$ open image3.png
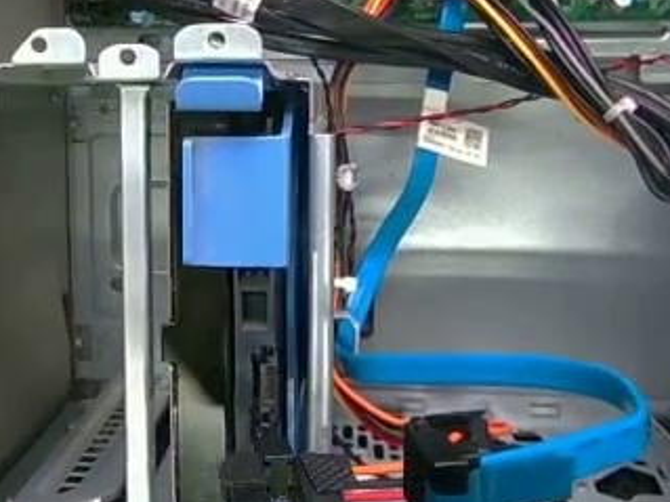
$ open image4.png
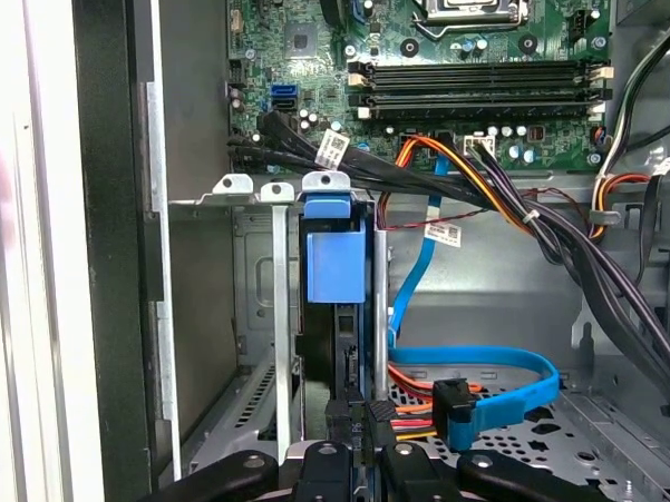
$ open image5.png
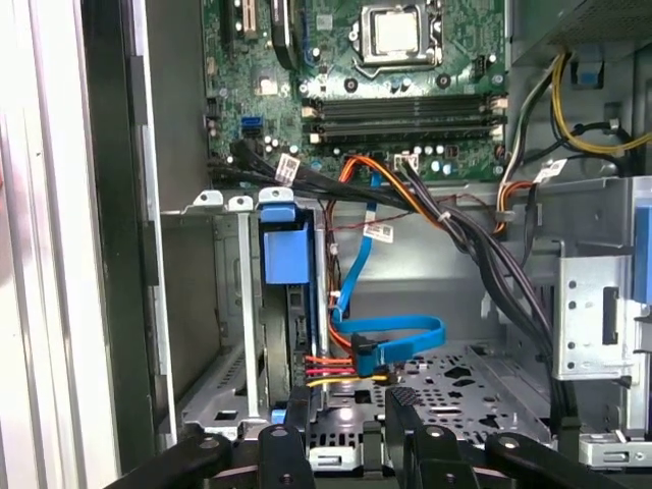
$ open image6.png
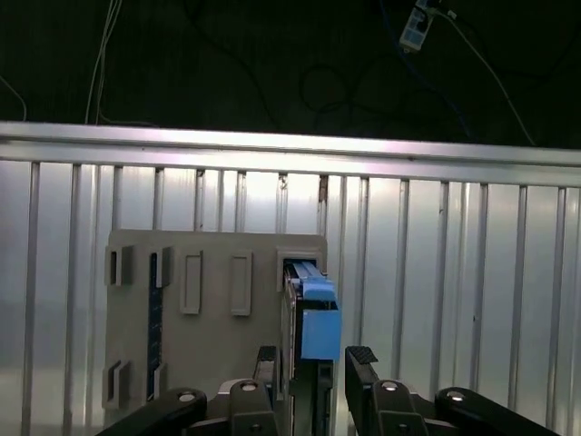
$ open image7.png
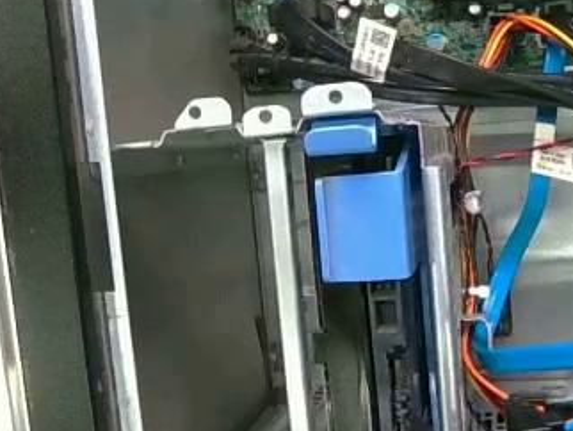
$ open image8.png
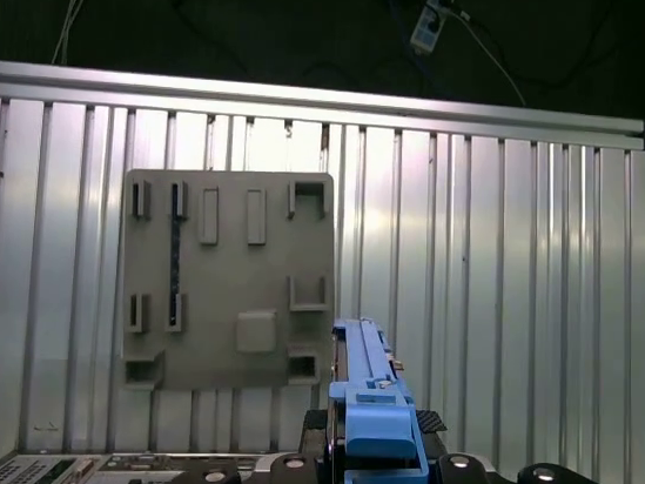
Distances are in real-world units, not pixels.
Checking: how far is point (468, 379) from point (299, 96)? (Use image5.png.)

261 mm

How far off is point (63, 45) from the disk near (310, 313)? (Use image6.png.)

1394 mm

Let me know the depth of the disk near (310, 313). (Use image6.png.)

192 mm

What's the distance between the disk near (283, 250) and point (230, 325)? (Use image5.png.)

184 mm

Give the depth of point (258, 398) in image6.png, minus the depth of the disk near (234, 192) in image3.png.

-57 mm

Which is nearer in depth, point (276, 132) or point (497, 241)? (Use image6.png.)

point (497, 241)

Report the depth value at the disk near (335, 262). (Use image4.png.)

162 mm

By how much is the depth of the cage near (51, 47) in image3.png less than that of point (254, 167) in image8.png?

333 mm

